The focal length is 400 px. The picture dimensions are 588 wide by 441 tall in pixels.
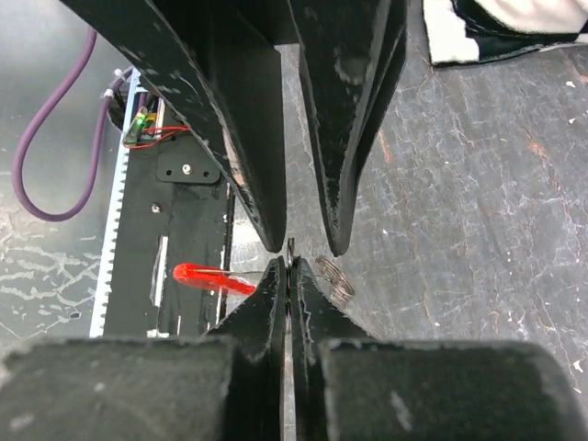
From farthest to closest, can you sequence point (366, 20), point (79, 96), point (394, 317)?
point (79, 96) > point (394, 317) > point (366, 20)

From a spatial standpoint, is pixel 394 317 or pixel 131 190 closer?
pixel 394 317

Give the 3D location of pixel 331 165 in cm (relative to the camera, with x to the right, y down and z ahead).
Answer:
(1.1, -1.6, 11.6)

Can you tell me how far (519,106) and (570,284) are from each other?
204mm

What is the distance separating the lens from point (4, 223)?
1.366 feet

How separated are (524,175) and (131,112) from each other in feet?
1.46

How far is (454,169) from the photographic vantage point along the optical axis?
434 millimetres

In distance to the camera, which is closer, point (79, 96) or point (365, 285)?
point (365, 285)

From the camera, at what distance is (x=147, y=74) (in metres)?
0.10

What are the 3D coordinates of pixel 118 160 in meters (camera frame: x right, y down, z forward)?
(-0.192, -0.066, 0.434)

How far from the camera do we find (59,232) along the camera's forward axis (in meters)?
0.41

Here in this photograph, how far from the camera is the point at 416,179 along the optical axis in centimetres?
43.2

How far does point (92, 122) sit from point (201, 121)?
397 mm

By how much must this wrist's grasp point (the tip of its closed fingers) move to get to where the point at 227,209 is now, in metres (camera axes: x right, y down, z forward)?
(-0.069, -0.030, 0.273)

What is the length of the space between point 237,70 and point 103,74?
1.380 ft

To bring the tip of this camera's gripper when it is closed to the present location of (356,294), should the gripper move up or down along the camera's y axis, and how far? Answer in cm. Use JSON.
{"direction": "down", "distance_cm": 5.8}

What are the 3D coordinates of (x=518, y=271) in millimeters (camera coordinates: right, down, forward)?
(232, 52, 407)

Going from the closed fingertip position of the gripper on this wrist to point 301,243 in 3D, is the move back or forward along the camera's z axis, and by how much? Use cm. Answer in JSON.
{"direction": "forward", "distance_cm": 26.6}

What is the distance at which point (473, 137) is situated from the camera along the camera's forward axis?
1.455ft

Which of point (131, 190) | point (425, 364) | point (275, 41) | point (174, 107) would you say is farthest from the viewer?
point (131, 190)

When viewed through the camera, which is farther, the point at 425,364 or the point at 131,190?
the point at 131,190

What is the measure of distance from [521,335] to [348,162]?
1.220 feet

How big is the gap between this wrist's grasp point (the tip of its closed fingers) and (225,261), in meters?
0.27

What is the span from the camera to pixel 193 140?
43.2 cm

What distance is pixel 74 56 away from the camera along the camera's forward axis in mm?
466

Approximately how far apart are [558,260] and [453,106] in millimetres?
200

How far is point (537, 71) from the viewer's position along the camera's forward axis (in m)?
0.46
